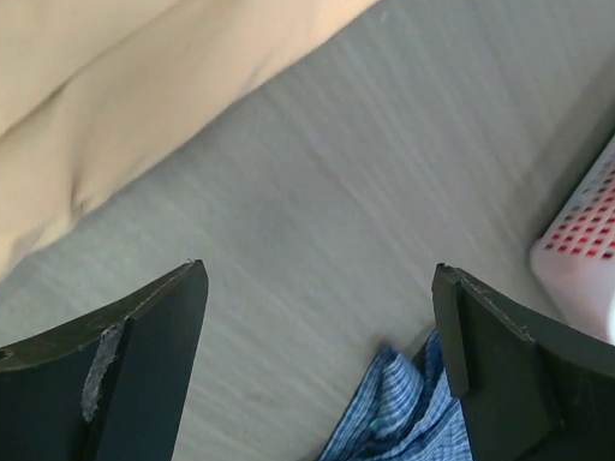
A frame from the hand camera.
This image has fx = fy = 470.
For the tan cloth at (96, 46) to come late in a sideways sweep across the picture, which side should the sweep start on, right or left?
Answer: Right
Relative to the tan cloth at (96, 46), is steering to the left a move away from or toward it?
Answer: Toward
